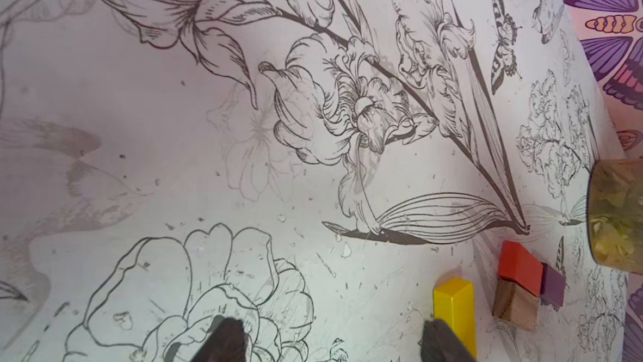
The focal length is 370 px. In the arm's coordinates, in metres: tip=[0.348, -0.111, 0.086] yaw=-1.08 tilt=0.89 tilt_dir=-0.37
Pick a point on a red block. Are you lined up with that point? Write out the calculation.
Red block: at (518, 264)
Going straight down, the gripper lands at: (209, 274)
Gap right in the image ≈ 0.271 m
Gap up in the image ≈ -0.044 m (as if seen from straight overhead; perspective puts the point's pixel above the landing spot)
Image right, in the arm's axes = (cos(yaw), sin(yaw)) = (cos(-1.08), sin(-1.08)) = (0.471, -0.882)
Image up, in the arm's axes = (-sin(yaw), cos(yaw)) = (0.882, 0.471)
Move = gap right × image right + gap up × image up = 0.271 × (0.471, -0.882) + (-0.044) × (0.882, 0.471) = (0.089, -0.260) m
New position = tip + move = (0.348, -0.111) + (0.089, -0.260) = (0.437, -0.371) m
Distance to move = √(0.089² + (-0.260)²) = 0.275 m
Lined up (within 0.02 m)? 0.275 ≥ 0.02, so no
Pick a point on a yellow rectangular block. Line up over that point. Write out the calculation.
Yellow rectangular block: at (453, 296)
Going straight down, the gripper lands at: (209, 274)
Gap right in the image ≈ 0.165 m
Gap up in the image ≈ -0.044 m
Image right, in the arm's axes = (cos(yaw), sin(yaw)) = (cos(-1.08), sin(-1.08)) = (0.471, -0.882)
Image up, in the arm's axes = (-sin(yaw), cos(yaw)) = (0.882, 0.471)
Move = gap right × image right + gap up × image up = 0.165 × (0.471, -0.882) + (-0.044) × (0.882, 0.471) = (0.039, -0.166) m
New position = tip + move = (0.348, -0.111) + (0.039, -0.166) = (0.387, -0.277) m
Distance to move = √(0.039² + (-0.166)²) = 0.171 m
Lined up before the move (within 0.02 m)? 0.171 ≥ 0.02, so no
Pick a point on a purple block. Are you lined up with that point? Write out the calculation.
Purple block: at (551, 296)
Going straight down, the gripper lands at: (209, 274)
Gap right in the image ≈ 0.348 m
Gap up in the image ≈ -0.087 m
Image right, in the arm's axes = (cos(yaw), sin(yaw)) = (cos(-1.08), sin(-1.08)) = (0.471, -0.882)
Image up, in the arm's axes = (-sin(yaw), cos(yaw)) = (0.882, 0.471)
Move = gap right × image right + gap up × image up = 0.348 × (0.471, -0.882) + (-0.087) × (0.882, 0.471) = (0.087, -0.348) m
New position = tip + move = (0.348, -0.111) + (0.087, -0.348) = (0.435, -0.459) m
Distance to move = √(0.087² + (-0.348)²) = 0.359 m
Lined up (within 0.02 m)? 0.359 ≥ 0.02, so no
